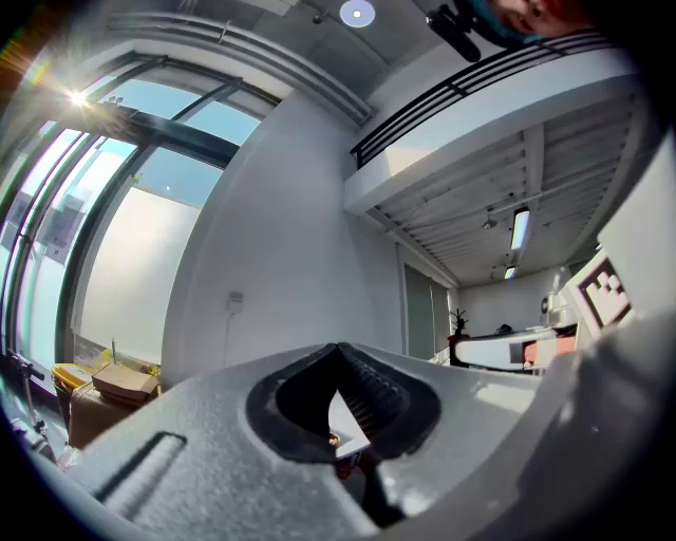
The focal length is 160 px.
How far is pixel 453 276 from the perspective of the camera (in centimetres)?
443.7

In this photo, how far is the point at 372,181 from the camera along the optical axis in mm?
1430

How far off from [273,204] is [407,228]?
80.15 inches

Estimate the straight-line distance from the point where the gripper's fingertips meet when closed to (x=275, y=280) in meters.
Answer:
1.034

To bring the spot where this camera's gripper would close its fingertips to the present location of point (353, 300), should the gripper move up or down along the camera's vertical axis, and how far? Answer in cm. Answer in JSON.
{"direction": "down", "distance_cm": 25.1}

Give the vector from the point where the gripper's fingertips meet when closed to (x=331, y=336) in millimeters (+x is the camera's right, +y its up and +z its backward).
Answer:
(-67, -496, -1112)

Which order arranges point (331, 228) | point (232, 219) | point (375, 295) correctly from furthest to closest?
point (375, 295), point (331, 228), point (232, 219)

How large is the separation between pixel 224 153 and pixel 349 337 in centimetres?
207.5

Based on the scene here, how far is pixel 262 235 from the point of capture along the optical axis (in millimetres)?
1053

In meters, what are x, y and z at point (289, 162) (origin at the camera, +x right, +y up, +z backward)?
(-0.473, 1.040, -1.355)

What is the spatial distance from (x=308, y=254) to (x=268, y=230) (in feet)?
1.183

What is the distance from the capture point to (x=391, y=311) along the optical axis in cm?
186.1

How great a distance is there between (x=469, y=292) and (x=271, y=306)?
6422 millimetres

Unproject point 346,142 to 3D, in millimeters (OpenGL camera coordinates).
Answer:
(141, 2087, -2226)

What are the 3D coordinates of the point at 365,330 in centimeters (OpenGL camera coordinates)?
(27.1, -61.0, -149.6)

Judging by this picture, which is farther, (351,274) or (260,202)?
(351,274)

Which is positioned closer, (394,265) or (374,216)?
(374,216)

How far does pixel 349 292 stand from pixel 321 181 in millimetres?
1200

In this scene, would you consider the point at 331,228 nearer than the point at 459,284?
Yes

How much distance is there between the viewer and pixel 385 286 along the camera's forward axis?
1883 mm

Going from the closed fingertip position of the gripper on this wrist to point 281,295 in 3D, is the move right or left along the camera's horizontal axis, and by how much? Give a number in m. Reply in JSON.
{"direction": "left", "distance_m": 0.399}

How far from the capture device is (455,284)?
468.9 centimetres

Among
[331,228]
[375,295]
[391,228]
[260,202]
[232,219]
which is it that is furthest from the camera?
[391,228]

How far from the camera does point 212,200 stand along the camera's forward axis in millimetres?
850

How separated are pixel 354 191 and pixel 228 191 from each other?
1209mm

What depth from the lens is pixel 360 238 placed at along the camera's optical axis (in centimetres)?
178.1

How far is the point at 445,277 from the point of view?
3.901 m
